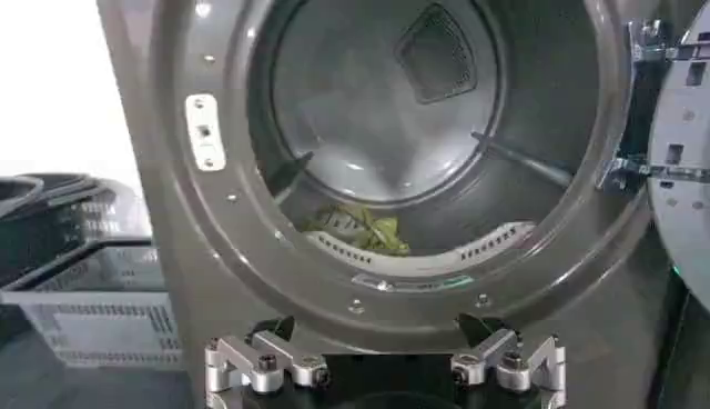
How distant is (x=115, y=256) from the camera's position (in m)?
0.080

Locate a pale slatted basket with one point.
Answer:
[95,300]

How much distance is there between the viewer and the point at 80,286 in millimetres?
73

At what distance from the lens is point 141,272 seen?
0.081 meters

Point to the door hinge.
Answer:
(652, 52)
